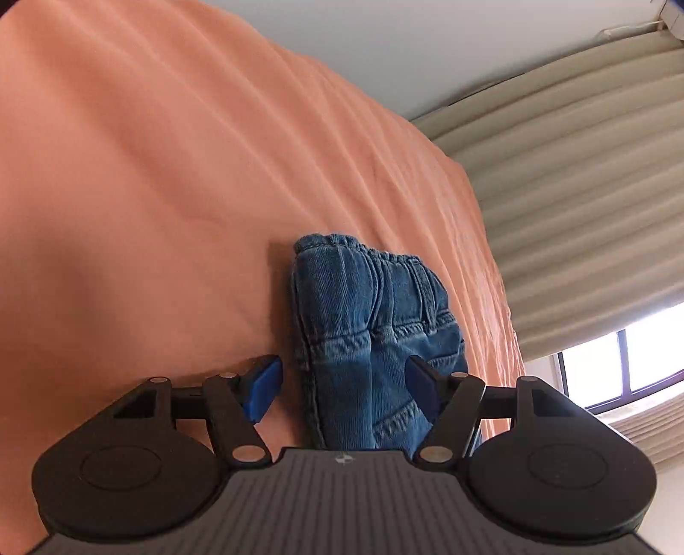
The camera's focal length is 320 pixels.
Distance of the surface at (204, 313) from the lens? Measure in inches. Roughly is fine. 4 inches
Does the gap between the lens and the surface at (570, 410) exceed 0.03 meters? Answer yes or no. yes
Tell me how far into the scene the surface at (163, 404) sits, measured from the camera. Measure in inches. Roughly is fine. 3 inches
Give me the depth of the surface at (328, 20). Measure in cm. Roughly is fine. 65 centimeters
